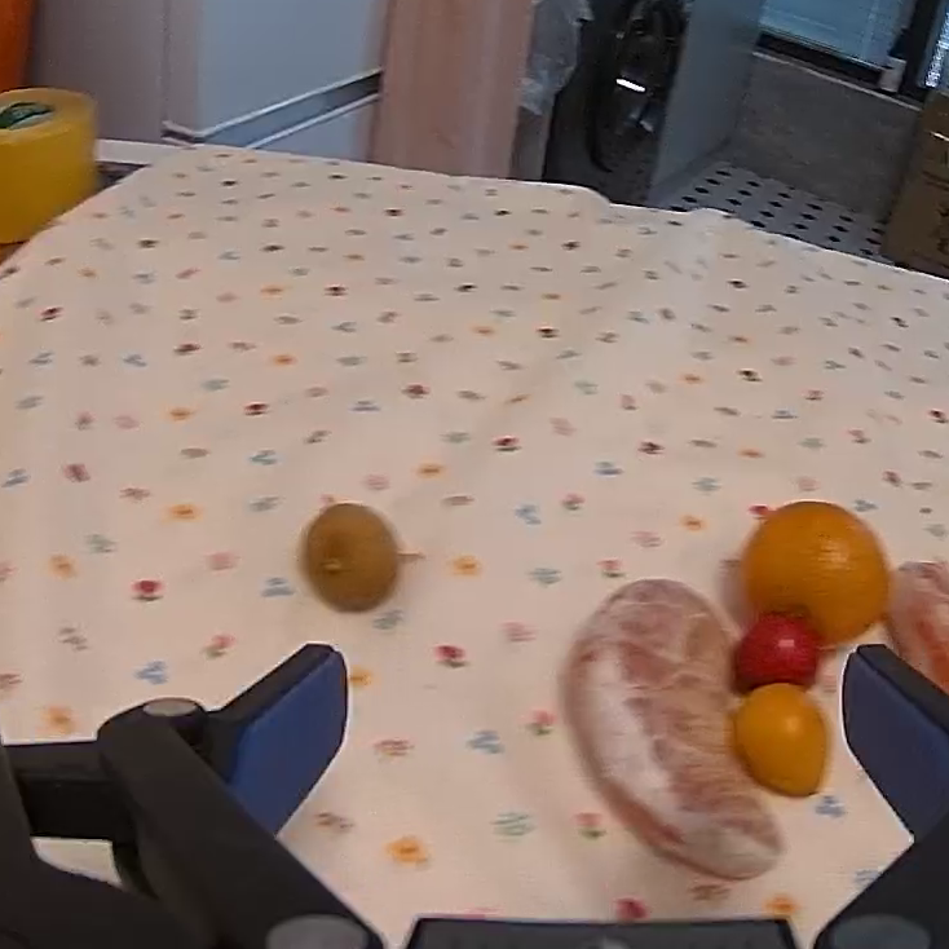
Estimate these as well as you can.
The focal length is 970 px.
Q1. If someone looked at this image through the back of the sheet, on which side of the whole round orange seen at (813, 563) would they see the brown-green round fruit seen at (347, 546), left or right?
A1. right

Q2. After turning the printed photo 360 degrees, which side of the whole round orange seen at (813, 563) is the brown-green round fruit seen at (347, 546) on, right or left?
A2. left

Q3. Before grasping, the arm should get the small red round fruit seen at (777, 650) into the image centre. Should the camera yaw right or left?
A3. right

